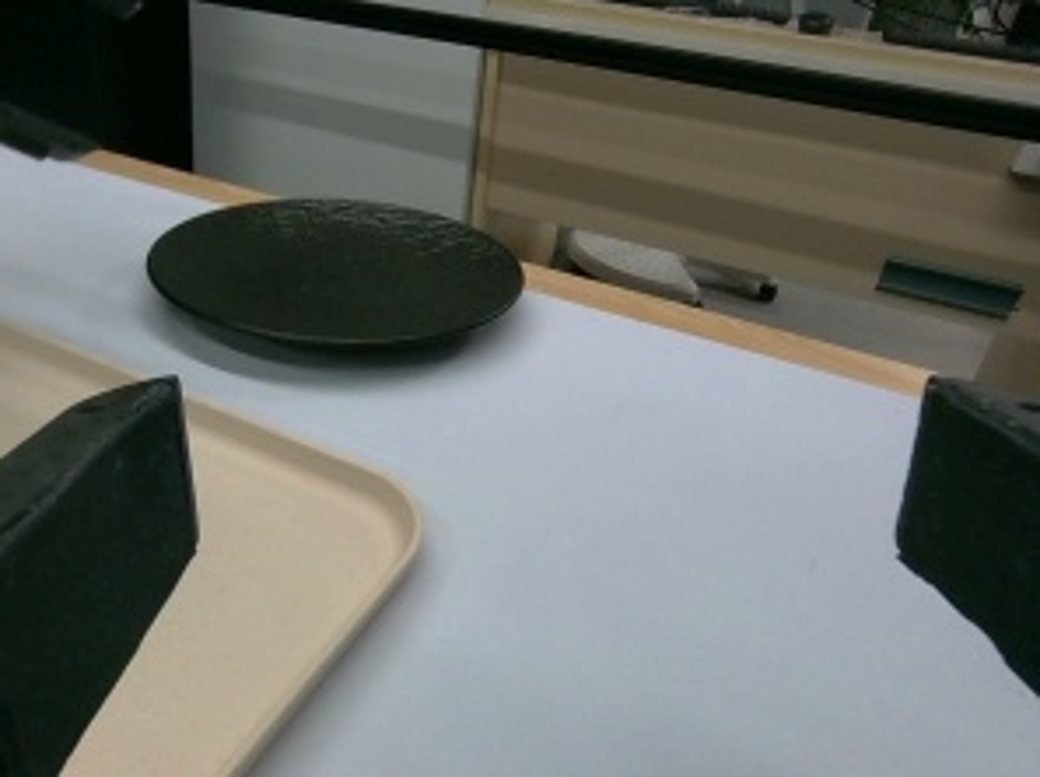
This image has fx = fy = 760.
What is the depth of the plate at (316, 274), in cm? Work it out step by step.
Actual span ≈ 19.8 cm
Edge pixels: (152, 274), (520, 274)
Span in pixels = 520 − 152 = 368 px
Distance from the camera = focal length × actual span ÷ span in pixels = 760 × 19.8 ÷ 368 = 40.9 cm
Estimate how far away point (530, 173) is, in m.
1.505
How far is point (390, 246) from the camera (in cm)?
47.6
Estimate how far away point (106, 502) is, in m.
0.073
